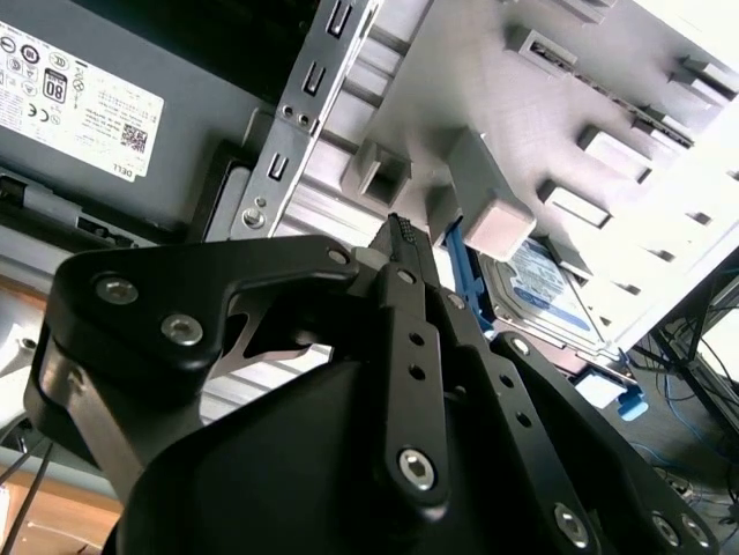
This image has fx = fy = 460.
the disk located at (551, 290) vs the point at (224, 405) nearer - The disk located at (551, 290).
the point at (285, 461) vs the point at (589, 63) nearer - The point at (285, 461).
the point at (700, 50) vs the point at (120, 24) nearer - The point at (120, 24).
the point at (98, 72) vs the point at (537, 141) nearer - The point at (98, 72).
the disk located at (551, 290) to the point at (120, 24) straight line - 272 mm.
